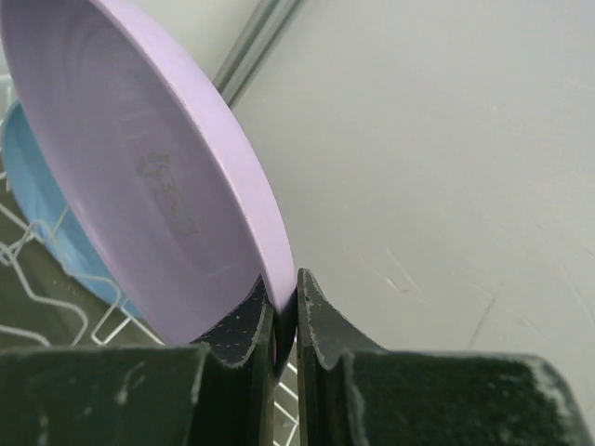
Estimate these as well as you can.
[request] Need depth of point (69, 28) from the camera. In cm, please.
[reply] Approximately 15.2 cm
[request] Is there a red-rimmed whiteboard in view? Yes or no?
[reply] No
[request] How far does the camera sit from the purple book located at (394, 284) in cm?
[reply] There isn't a purple book in this view.
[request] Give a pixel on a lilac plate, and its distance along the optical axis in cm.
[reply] (167, 186), 18.6 cm
